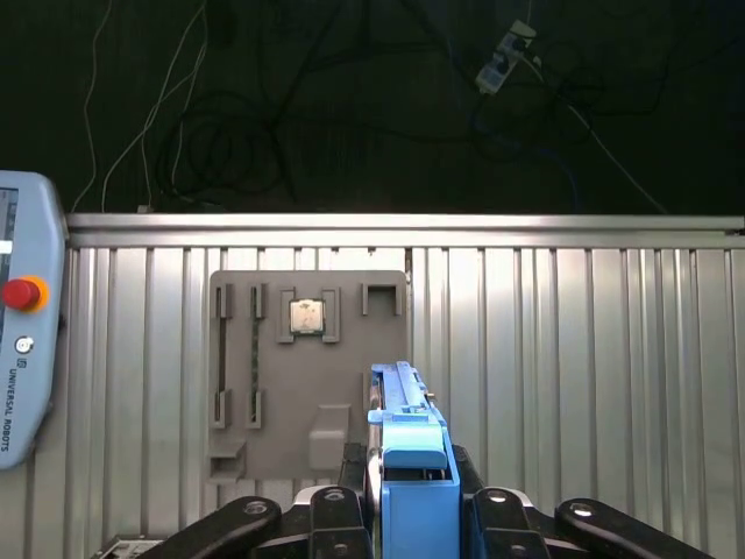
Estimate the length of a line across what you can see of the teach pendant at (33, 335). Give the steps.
Physical size: about 27.3 cm
Edge pixels: (33, 172), (33, 444)
Apparent size = 444 - 172 = 272 px
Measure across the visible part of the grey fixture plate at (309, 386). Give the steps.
Physical size: about 21.8 cm
Edge pixels: (308, 270), (308, 479)
Apparent size = 479 - 270 = 209 px
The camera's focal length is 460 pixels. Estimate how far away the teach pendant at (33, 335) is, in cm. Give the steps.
Depth = focal length * physical size / apparent size = 460 * 27.3 / 272 = 46.2 cm
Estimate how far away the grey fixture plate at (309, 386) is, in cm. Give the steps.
Depth = focal length * physical size / apparent size = 460 * 21.8 / 209 = 48.0 cm
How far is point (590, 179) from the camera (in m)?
1.378
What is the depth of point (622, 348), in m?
0.504
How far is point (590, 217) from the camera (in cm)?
50.7
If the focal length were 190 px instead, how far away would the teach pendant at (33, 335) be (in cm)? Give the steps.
Depth = focal length * physical size / apparent size = 190 * 27.3 / 272 = 19.1 cm
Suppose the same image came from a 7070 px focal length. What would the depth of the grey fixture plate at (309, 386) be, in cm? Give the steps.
Depth = focal length * physical size / apparent size = 7070 * 21.8 / 209 = 737.4 cm
